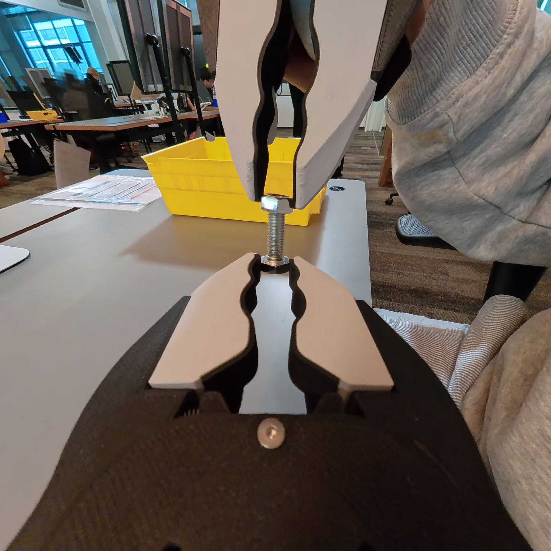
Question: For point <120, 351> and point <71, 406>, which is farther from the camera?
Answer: point <120, 351>

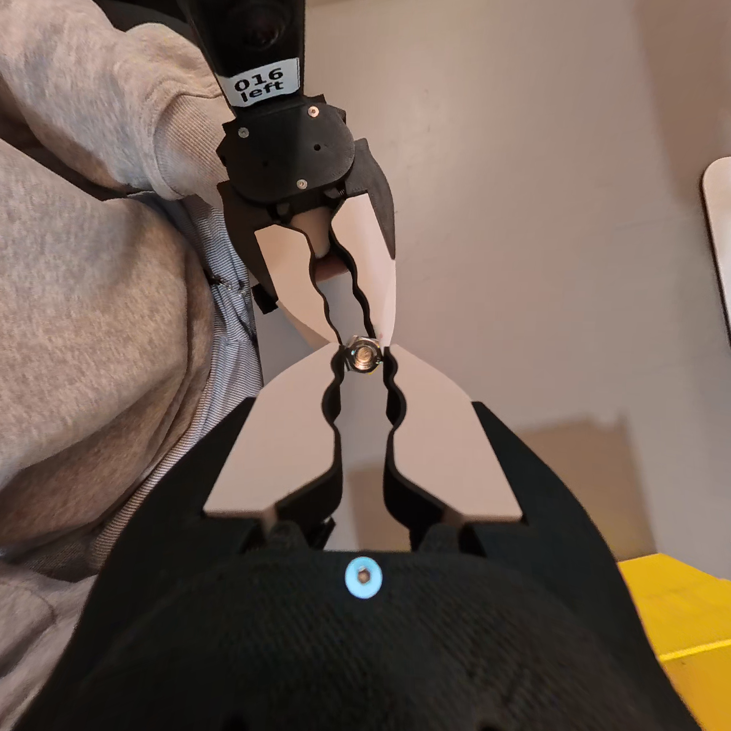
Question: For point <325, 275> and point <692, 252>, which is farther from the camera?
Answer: point <692, 252>

